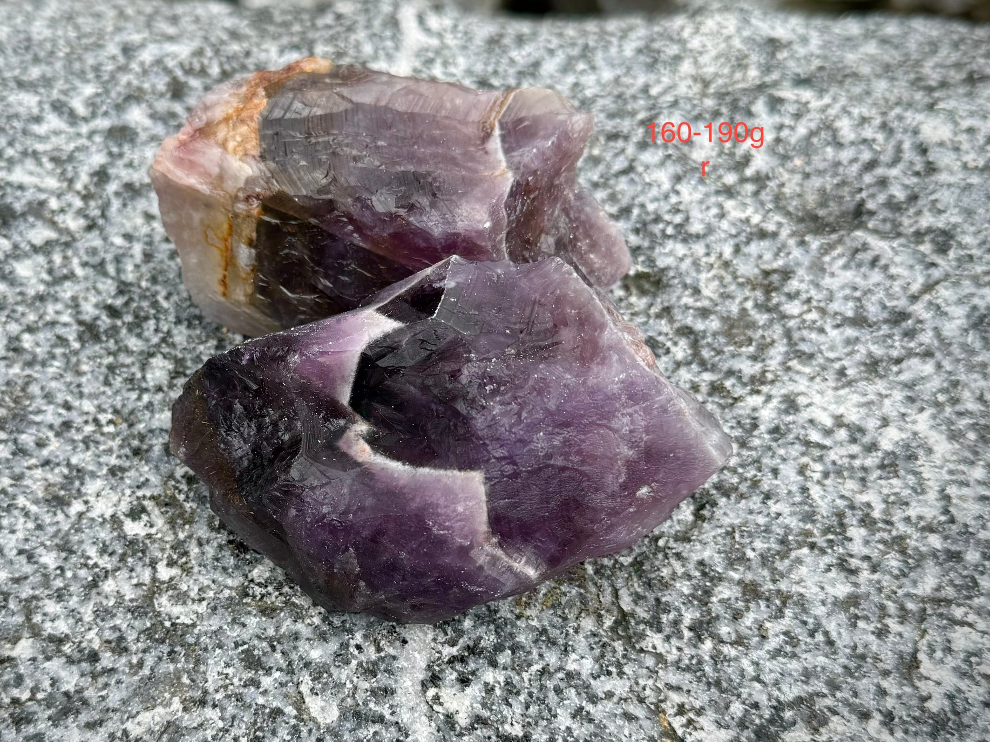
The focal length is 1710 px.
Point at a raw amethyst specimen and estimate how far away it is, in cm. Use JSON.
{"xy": [445, 441], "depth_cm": 23.2}
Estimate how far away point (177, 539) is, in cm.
25.3
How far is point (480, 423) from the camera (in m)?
0.231
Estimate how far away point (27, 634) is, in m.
0.242
